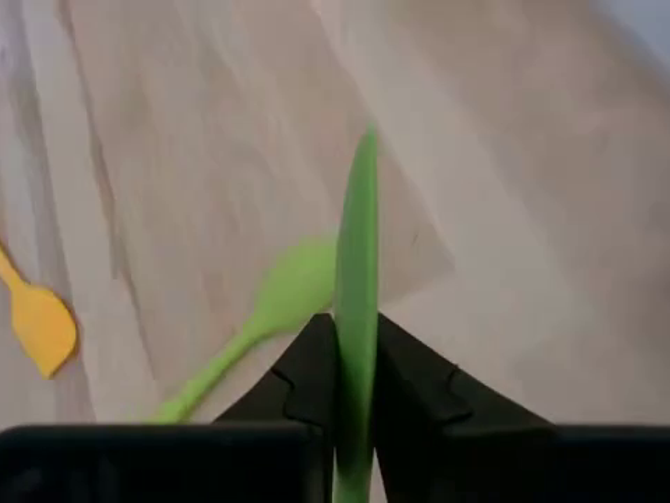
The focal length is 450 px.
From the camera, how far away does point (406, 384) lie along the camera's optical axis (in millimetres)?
70

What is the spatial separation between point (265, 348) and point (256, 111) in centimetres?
16.6

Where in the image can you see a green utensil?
(358,280)

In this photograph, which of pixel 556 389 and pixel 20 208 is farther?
pixel 20 208

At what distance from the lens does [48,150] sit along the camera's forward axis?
1.146 feet

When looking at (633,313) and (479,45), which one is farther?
(479,45)

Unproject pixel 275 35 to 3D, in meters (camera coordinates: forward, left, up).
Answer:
(0.335, 0.045, 0.160)

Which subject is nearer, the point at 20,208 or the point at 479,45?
the point at 479,45

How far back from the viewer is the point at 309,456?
0.118 ft

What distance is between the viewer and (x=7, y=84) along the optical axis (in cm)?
38.5

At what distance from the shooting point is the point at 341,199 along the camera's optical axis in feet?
0.922

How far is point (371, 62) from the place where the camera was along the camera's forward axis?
1.012 feet

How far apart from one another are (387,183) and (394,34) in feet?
0.367

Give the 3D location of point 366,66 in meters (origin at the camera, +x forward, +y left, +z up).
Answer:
(0.308, -0.020, 0.124)

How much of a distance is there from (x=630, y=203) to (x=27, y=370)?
0.378m

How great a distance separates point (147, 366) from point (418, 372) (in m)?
0.243

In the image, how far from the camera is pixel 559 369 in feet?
0.743

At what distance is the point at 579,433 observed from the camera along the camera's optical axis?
0.036m
